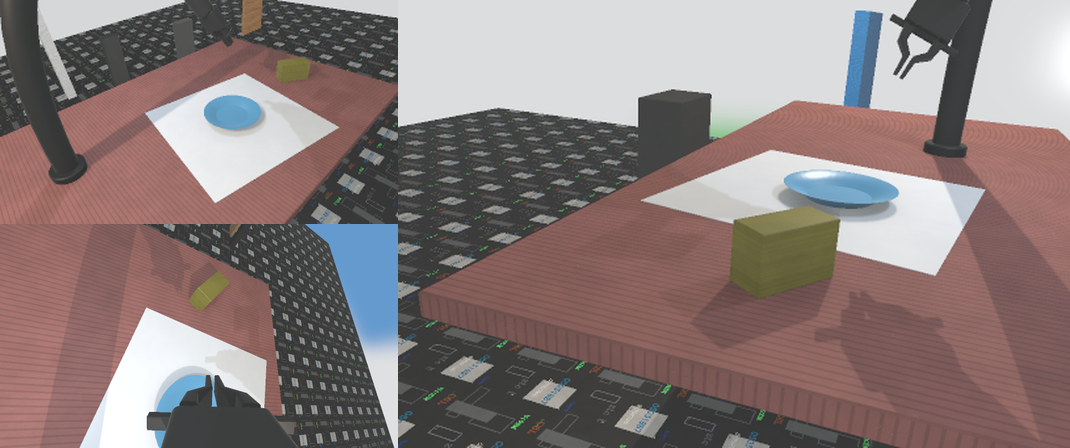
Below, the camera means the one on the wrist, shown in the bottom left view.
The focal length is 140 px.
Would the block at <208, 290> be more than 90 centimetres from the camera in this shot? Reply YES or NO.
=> NO.
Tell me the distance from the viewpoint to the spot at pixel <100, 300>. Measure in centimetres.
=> 31.4 centimetres, roughly.
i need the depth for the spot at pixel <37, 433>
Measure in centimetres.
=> I'd say 22.3 centimetres.
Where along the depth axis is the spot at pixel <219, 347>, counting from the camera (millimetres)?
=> 415 millimetres from the camera.
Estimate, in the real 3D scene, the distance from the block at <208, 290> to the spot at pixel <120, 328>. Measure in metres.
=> Best guess: 0.228 metres.
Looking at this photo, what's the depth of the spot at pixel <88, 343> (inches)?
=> That's 11.1 inches.
